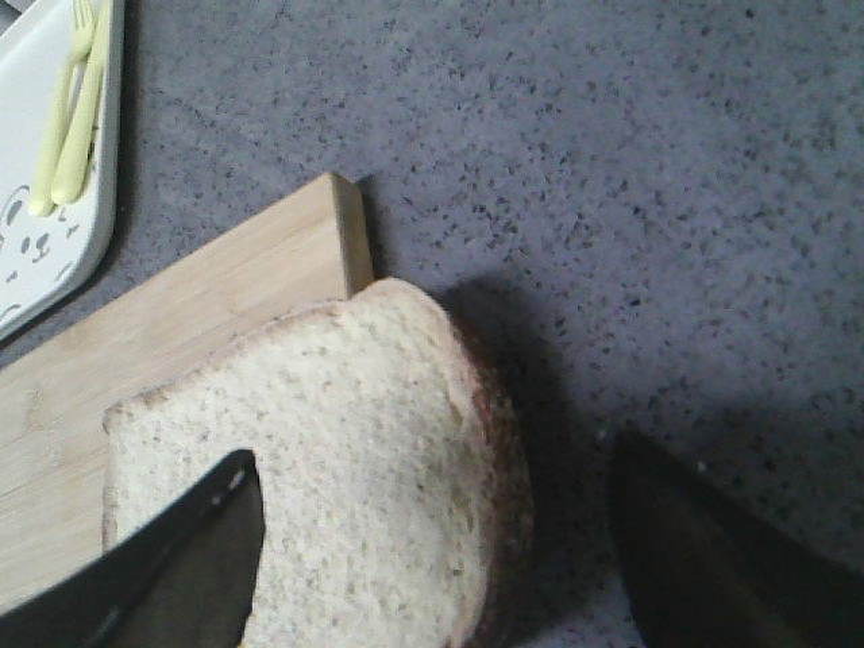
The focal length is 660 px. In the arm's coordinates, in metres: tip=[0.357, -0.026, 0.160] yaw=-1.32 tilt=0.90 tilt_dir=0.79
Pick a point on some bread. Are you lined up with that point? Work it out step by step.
Bread: pixel (380, 431)
Where the gripper would land, going straight down: (538, 506)
Offset right in the image ≈ -0.036 m
Offset up in the image ≈ 0.020 m
Image right, in the arm's axes = (cos(yaw), sin(yaw)) = (cos(-1.32), sin(-1.32)) = (0.248, -0.969)
Image up, in the arm's axes = (-sin(yaw), cos(yaw)) = (0.969, 0.248)
Move = offset right * image right + offset up * image up = -0.036 * (0.248, -0.969) + 0.020 * (0.969, 0.248) = (0.010, 0.040) m
Goal = tip + move = (0.357, -0.026) + (0.010, 0.040) = (0.367, 0.014) m
Distance to move = sqrt(0.010^2 + 0.040^2) = 0.041 m
Lined up (within 0.02 m)? 0.041 >= 0.02, so no
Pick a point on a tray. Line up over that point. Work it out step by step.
Tray: pixel (49, 253)
Where the gripper would land, going straight down: (538, 506)
Offset right in the image ≈ -0.279 m
Offset up in the image ≈ 0.149 m
Image right, in the arm's axes = (cos(yaw), sin(yaw)) = (cos(-1.32), sin(-1.32)) = (0.248, -0.969)
Image up, in the arm's axes = (-sin(yaw), cos(yaw)) = (0.969, 0.248)
Move = offset right * image right + offset up * image up = -0.279 * (0.248, -0.969) + 0.149 * (0.969, 0.248) = (0.075, 0.307) m
Goal = tip + move = (0.357, -0.026) + (0.075, 0.307) = (0.432, 0.281) m
Distance to move = sqrt(0.075^2 + 0.307^2) = 0.316 m
Lined up already (within 0.02 m)? 0.316 >= 0.02, so no
